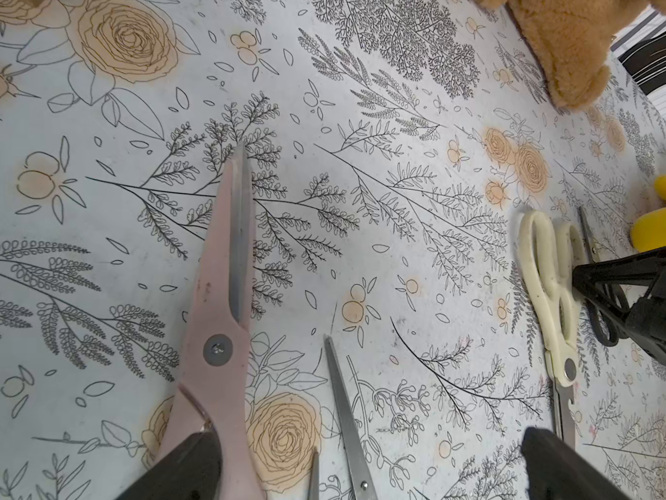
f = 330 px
1. Point the gripper at the brown teddy: going by the camera picture, up or down? Reply in plain English.
In image space, the end effector points at the brown teddy after moving up.
2. After going 10 centimeters forward, am I still short of the brown teddy?
Yes
3. Left or right of the claw is the brown teddy? Reply in plain English.
From the hand's current position, the brown teddy is to the right.
